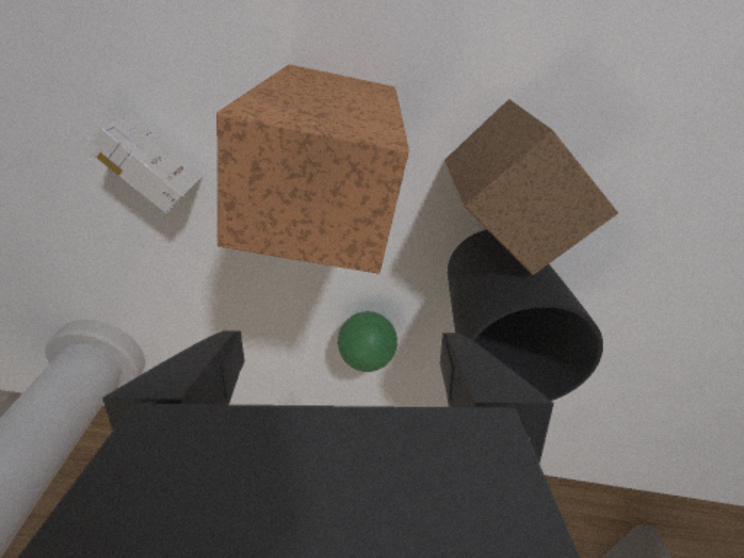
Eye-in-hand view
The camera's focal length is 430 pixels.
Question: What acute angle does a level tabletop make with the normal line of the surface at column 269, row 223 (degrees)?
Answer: Approximately 90 deg.

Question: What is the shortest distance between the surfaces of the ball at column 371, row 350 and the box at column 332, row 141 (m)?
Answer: Approximately 0.13 meters.

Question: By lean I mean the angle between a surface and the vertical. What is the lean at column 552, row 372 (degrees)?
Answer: Approximately 2 deg.

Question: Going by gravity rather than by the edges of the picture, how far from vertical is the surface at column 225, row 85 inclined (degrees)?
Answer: Approximately 90 deg.

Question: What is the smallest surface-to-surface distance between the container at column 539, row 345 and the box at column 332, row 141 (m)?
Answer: Approximately 0.09 meters.

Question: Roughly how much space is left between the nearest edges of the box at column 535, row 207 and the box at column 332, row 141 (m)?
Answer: Approximately 0.05 meters.

